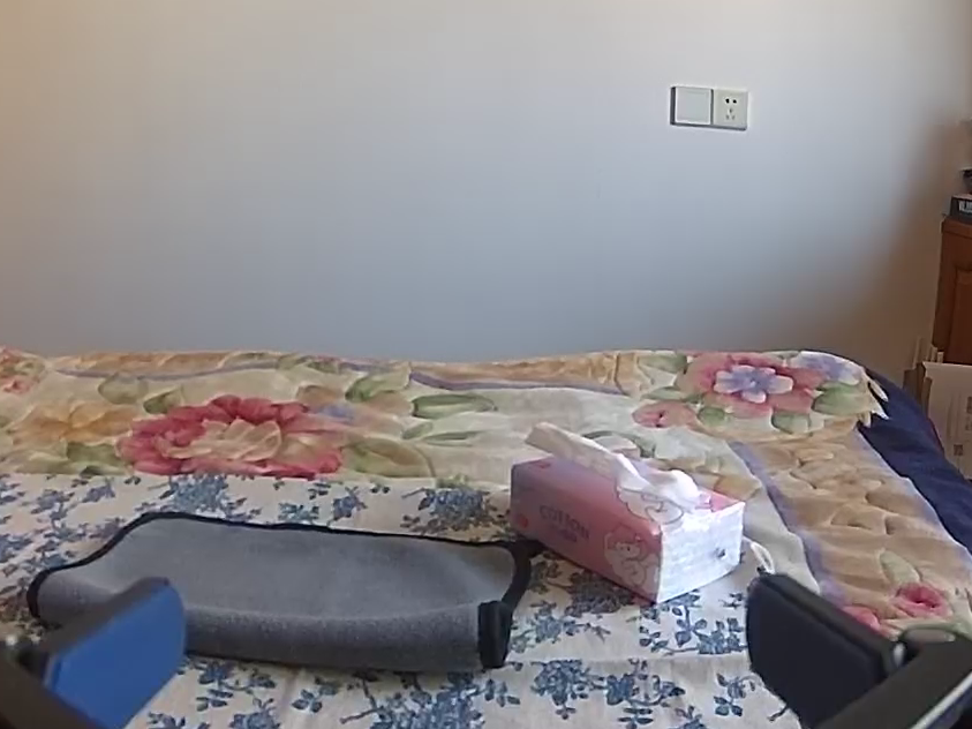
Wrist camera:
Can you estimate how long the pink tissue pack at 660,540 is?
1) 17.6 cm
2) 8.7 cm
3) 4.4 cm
1)
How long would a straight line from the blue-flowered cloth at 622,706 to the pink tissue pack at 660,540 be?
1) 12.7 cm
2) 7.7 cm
1)
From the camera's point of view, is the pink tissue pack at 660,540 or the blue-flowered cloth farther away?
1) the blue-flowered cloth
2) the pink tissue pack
2)
